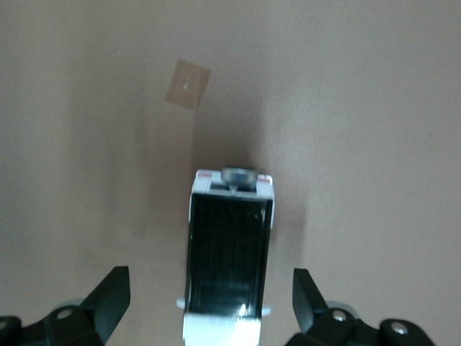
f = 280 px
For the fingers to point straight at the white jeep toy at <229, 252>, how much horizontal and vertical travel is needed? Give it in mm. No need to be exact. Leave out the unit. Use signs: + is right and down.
(9, -23)
